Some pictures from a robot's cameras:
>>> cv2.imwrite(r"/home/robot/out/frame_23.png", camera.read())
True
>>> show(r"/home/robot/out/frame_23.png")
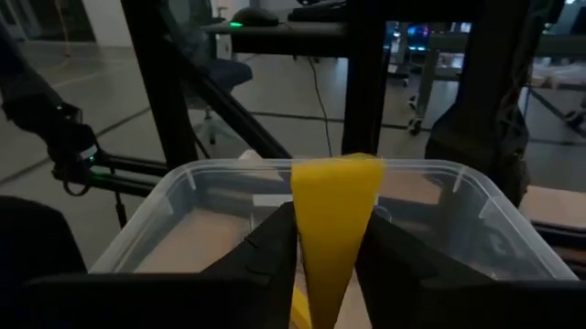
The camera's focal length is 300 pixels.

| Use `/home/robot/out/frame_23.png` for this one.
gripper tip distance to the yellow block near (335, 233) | 0.025m |
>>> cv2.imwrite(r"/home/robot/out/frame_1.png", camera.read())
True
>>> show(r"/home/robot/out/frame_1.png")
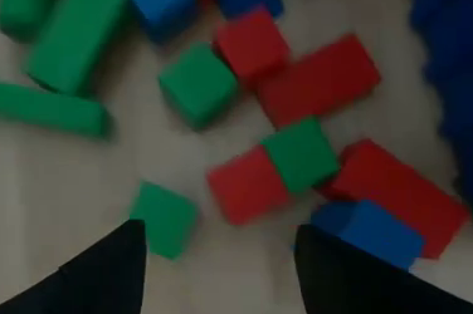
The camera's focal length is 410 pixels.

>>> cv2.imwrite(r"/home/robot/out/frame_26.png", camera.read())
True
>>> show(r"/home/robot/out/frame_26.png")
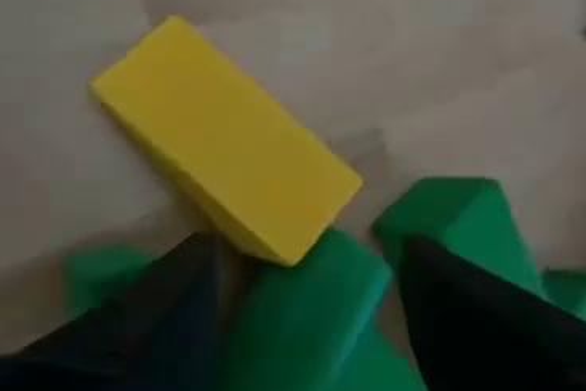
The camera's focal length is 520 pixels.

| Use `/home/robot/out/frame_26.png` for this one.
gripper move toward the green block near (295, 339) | Left by 0.002m; down by 0.027m; forward by 0.005m |
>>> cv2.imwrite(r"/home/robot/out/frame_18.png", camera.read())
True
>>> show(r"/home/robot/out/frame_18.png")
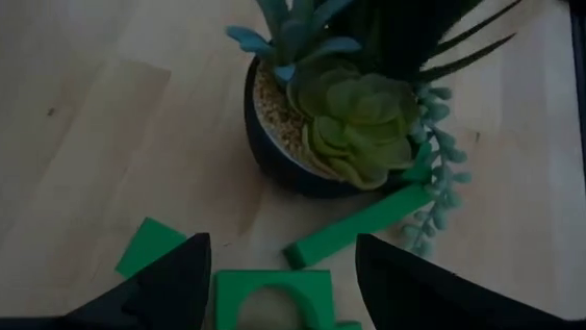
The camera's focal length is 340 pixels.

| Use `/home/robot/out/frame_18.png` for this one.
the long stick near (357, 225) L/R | Right |
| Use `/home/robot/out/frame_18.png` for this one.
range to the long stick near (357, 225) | 0.198m |
